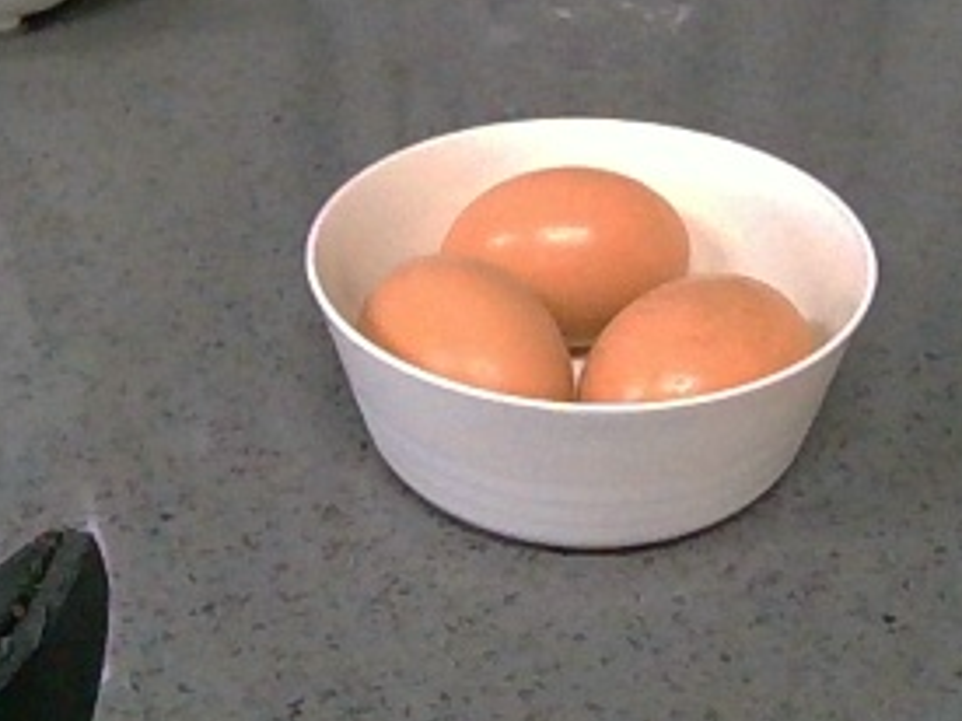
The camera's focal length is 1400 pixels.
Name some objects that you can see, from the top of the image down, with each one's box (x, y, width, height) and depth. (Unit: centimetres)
white bowl: [308, 119, 570, 431], 25.6 cm
brown egg: [441, 164, 248, 182], 30.3 cm
brown egg: [360, 256, 214, 146], 27.2 cm
brown egg: [581, 273, 238, 129], 26.5 cm

